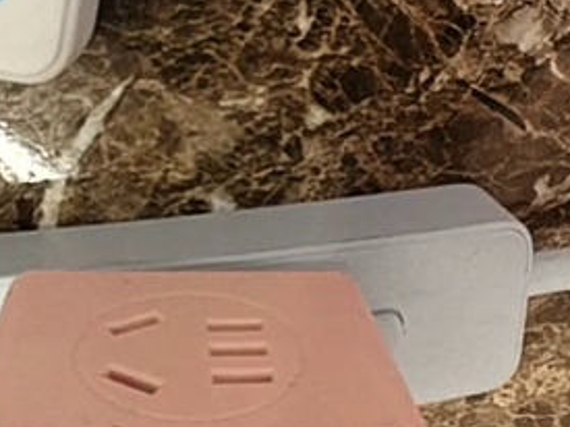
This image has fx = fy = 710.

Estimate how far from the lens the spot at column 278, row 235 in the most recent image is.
14.3 centimeters.
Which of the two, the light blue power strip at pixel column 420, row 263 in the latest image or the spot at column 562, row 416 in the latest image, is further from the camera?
The spot at column 562, row 416 in the latest image.
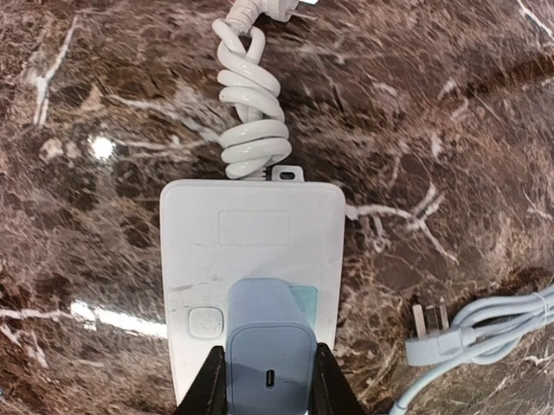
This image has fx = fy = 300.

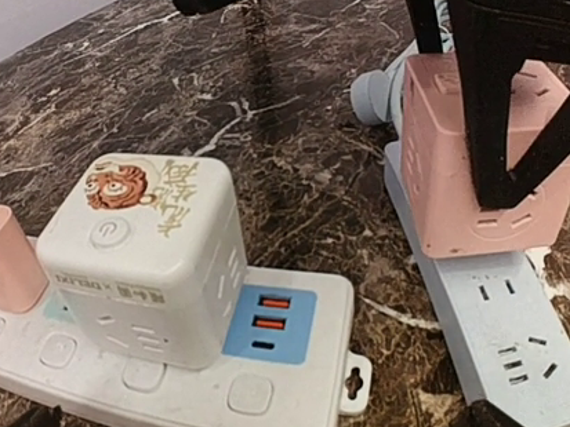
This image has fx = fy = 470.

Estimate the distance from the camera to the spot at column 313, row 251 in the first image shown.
13.8 centimeters.
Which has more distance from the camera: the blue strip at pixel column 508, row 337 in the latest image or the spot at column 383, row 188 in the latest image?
The spot at column 383, row 188 in the latest image.
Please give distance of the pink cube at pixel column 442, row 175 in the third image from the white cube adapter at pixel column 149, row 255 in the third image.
9.5 centimeters.
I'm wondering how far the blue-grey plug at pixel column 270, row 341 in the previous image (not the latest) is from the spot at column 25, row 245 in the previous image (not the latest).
15.6 centimeters.
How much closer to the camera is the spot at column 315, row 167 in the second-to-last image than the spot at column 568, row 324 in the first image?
3.7 centimeters.
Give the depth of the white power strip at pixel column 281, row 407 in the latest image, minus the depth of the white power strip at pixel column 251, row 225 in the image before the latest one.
3.7 centimeters.
